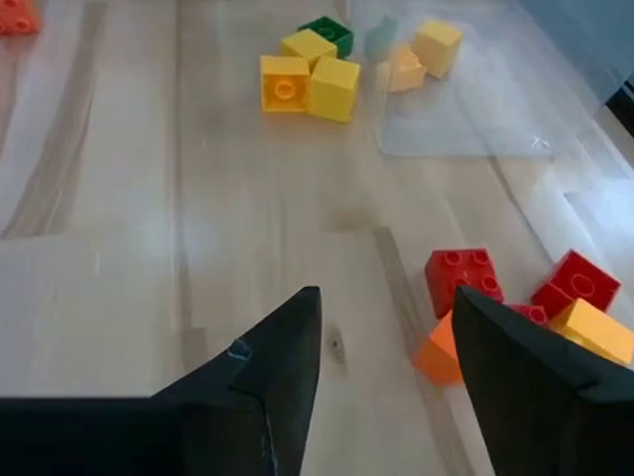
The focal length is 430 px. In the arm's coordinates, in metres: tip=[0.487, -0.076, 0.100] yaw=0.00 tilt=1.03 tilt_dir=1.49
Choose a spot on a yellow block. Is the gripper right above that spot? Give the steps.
Yellow block: pixel (583, 323)
Spot straight below the gripper: (349, 423)
Offset right in the picture: about 0.108 m
Offset up in the picture: about 0.040 m
Picture right, in the arm's axes = (cos(yaw), sin(yaw)) = (cos(0.00), sin(0.00)) = (1.000, 0.000)
Picture up, in the arm's axes = (-sin(yaw), cos(yaw)) = (0.000, 1.000)
Move = offset right * picture right + offset up * picture up = 0.108 * (1.000, 0.000) + 0.040 * (0.000, 1.000) = (0.108, 0.040) m
Target = tip + move = (0.487, -0.076) + (0.108, 0.040) = (0.595, -0.036) m
Distance to move = sqrt(0.108^2 + 0.040^2) = 0.115 m
Lined up (within 0.02 m)? 0.115 >= 0.02, so no
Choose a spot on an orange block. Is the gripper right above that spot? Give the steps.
Orange block: pixel (435, 358)
Spot straight below the gripper: (349, 423)
Offset right in the picture: about 0.037 m
Offset up in the picture: about 0.024 m
Picture right, in the arm's axes = (cos(yaw), sin(yaw)) = (cos(0.00), sin(0.00)) = (1.000, 0.000)
Picture up, in the arm's axes = (-sin(yaw), cos(yaw)) = (0.000, 1.000)
Move = offset right * picture right + offset up * picture up = 0.037 * (1.000, 0.000) + 0.024 * (0.000, 1.000) = (0.037, 0.024) m
Target = tip + move = (0.487, -0.076) + (0.037, 0.024) = (0.524, -0.052) m
Distance to move = sqrt(0.037^2 + 0.024^2) = 0.044 m
Lined up (within 0.02 m)? 0.044 >= 0.02, so no
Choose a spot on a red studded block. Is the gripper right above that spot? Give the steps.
Red studded block: pixel (456, 266)
Spot straight below the gripper: (349, 423)
Offset right in the picture: about 0.053 m
Offset up in the picture: about 0.073 m
Picture right, in the arm's axes = (cos(yaw), sin(yaw)) = (cos(0.00), sin(0.00)) = (1.000, 0.000)
Picture up, in the arm's axes = (-sin(yaw), cos(yaw)) = (0.000, 1.000)
Move = offset right * picture right + offset up * picture up = 0.053 * (1.000, 0.000) + 0.073 * (0.000, 1.000) = (0.053, 0.073) m
Target = tip + move = (0.487, -0.076) + (0.053, 0.073) = (0.540, -0.003) m
Distance to move = sqrt(0.053^2 + 0.073^2) = 0.090 m
Lined up (within 0.02 m)? 0.090 >= 0.02, so no
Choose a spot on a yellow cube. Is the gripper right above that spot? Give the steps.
Yellow cube: pixel (336, 73)
Spot straight below the gripper: (349, 423)
Offset right in the picture: about -0.016 m
Offset up in the picture: about 0.217 m
Picture right, in the arm's axes = (cos(yaw), sin(yaw)) = (cos(0.00), sin(0.00)) = (1.000, 0.000)
Picture up, in the arm's axes = (-sin(yaw), cos(yaw)) = (0.000, 1.000)
Move = offset right * picture right + offset up * picture up = -0.016 * (1.000, 0.000) + 0.217 * (0.000, 1.000) = (-0.016, 0.217) m
Target = tip + move = (0.487, -0.076) + (-0.016, 0.217) = (0.471, 0.141) m
Distance to move = sqrt((-0.016)^2 + 0.217^2) = 0.218 m
Lined up (within 0.02 m)? 0.218 >= 0.02, so no
